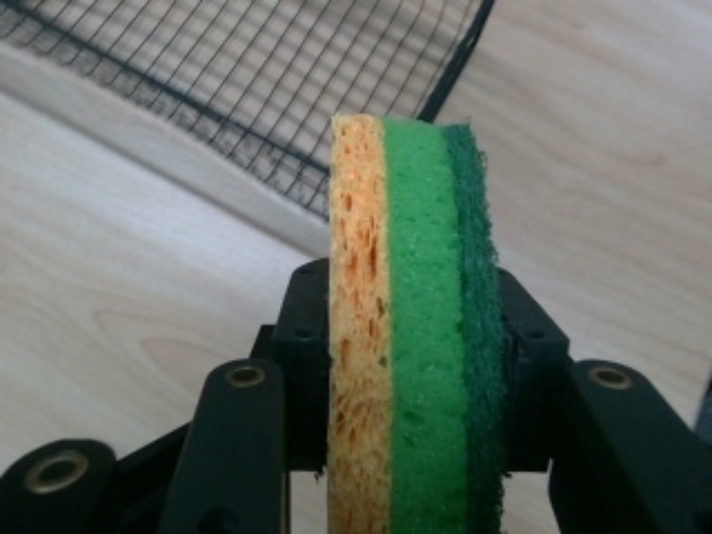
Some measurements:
how about the spot at (x=381, y=512), is it farther than 3 centimeters from the camera
yes

Point to the basket.
(x=252, y=92)

Depth to the sponge at pixel (x=408, y=334), please.
7.3 centimeters

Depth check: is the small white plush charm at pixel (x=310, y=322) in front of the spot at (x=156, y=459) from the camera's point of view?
This photo doesn't show any small white plush charm.

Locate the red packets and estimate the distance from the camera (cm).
No red packets in view, so I can't say.

The spot at (x=410, y=141) to the spot at (x=334, y=468), how far?
5.6 centimeters

